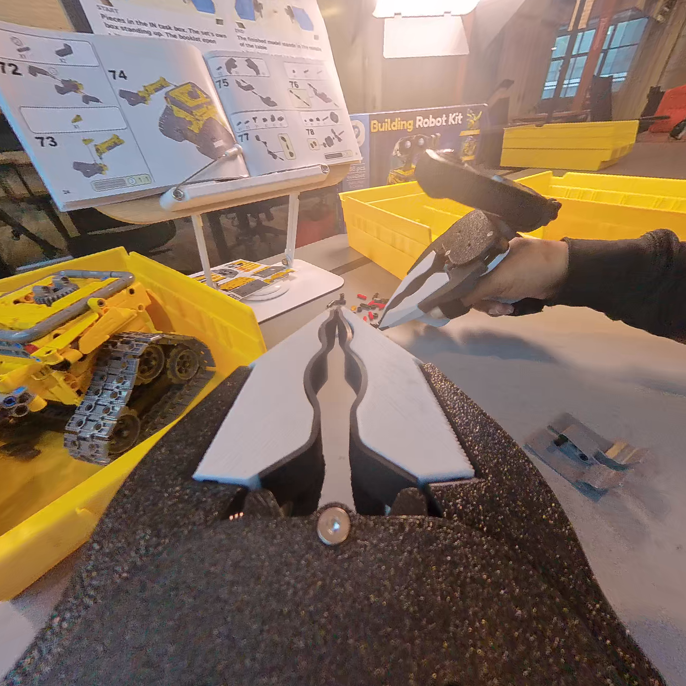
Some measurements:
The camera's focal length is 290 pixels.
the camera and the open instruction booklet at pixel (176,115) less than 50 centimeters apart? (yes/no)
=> yes
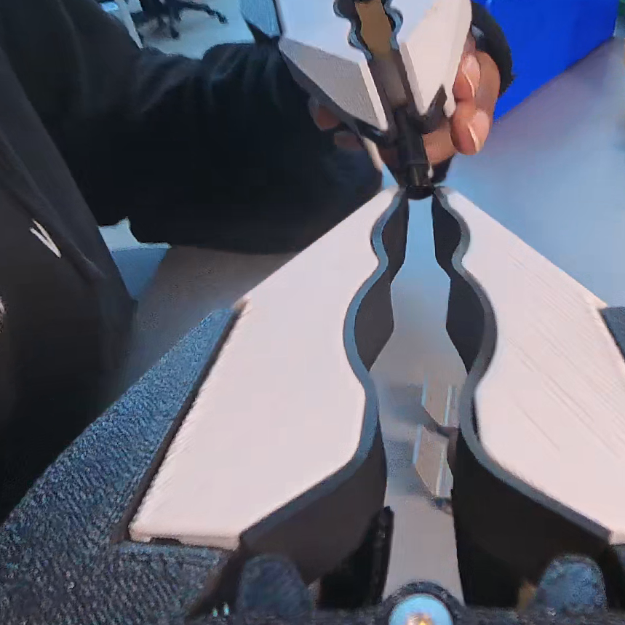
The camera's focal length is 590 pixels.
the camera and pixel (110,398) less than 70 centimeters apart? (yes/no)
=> yes
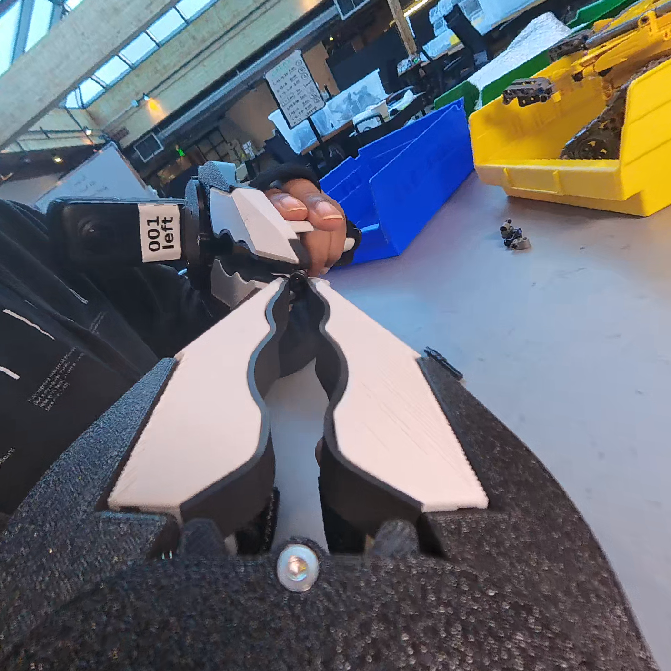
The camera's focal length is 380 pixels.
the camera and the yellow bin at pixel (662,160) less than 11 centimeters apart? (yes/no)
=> no
